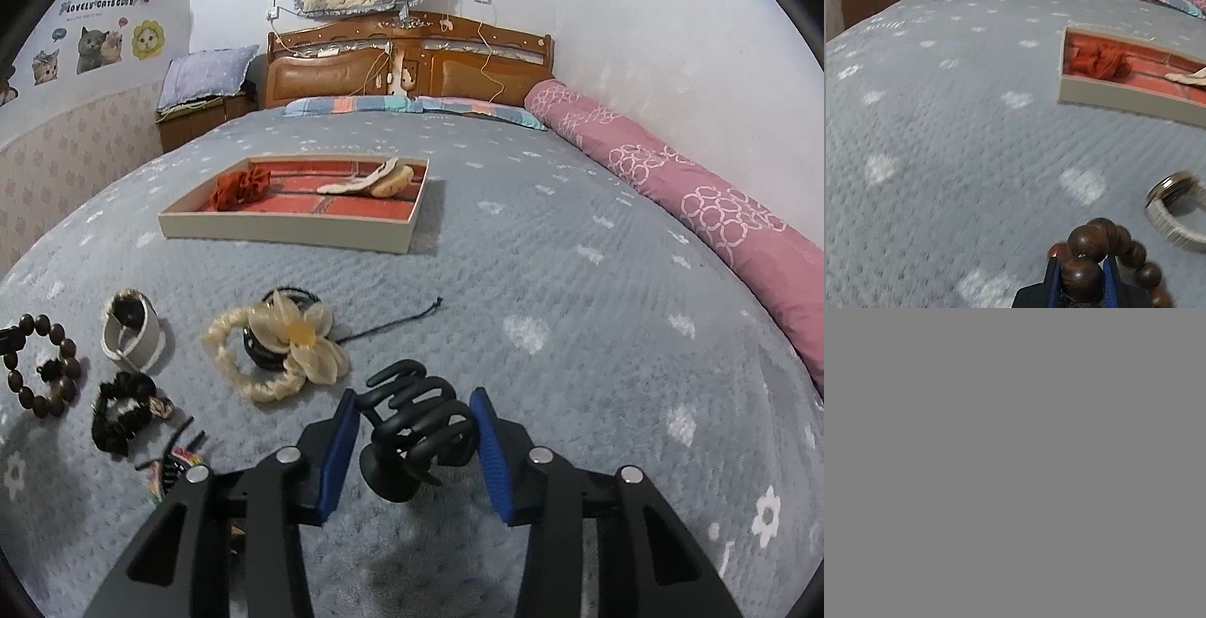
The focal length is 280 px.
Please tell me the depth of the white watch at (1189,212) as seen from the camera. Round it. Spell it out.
Twenty centimetres

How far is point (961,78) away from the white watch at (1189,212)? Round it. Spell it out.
Thirty-two centimetres

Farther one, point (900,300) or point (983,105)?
Point (983,105)

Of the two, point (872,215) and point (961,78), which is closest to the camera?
Point (872,215)

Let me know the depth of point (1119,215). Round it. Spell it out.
Twenty centimetres

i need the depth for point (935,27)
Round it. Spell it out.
Sixty centimetres

